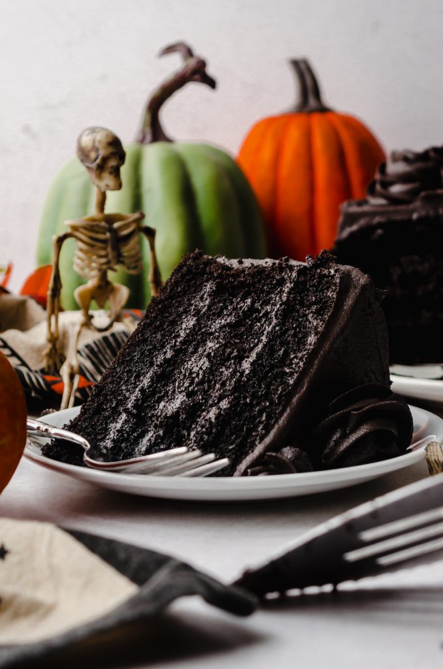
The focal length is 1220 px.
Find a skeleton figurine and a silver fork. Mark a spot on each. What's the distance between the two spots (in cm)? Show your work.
Skeleton figurine: at (96, 255), depth ≈ 57.9 cm
Silver fork: at (141, 462), depth ≈ 42.3 cm
Gap in the image plane ≈ 8.8 cm
Depth gap = 57.9 - 42.3 = 15.6 cm
Distance = √(gap in the image plane² + depth gap²) = √(8.8² + 15.6²) = 17.9 cm
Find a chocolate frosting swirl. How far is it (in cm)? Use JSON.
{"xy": [362, 427], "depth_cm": 43.3}
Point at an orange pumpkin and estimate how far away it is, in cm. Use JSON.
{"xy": [307, 168], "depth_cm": 84.0}
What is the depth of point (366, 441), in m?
0.434
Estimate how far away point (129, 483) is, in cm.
40.8
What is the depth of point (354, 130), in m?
0.852
